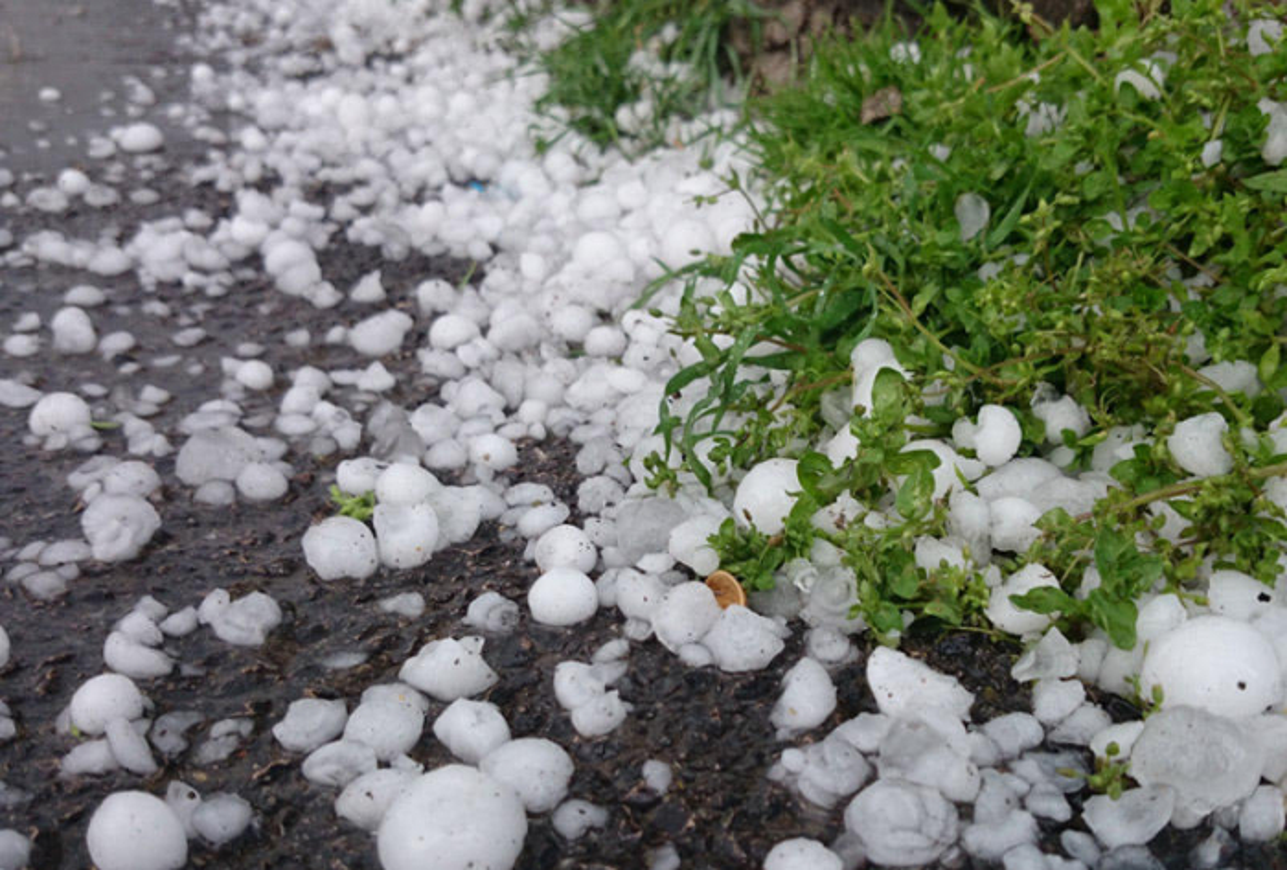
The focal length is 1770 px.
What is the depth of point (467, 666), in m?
0.294
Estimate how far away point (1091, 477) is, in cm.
30.7
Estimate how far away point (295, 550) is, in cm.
33.2
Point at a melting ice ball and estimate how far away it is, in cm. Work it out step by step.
Location: (1214, 668)
Endpoints: (1144, 659), (1280, 675)
Size in pixels = √((1280 − 1144)² + (675 − 659)²) = 137 px
Actual size ≈ 2.1 cm
Distance from the camera = focal length × actual size ÷ size in pixels = 1770 × 2.1 ÷ 137 = 27.1 cm
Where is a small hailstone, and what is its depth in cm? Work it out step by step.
Location: (449, 670)
Endpoints: (399, 670), (495, 672)
Size in pixels = √((495 − 399)² + (672 − 670)²) = 96 px
Actual size ≈ 1.6 cm
Distance from the camera = focal length × actual size ÷ size in pixels = 1770 × 1.6 ÷ 96 = 29.5 cm
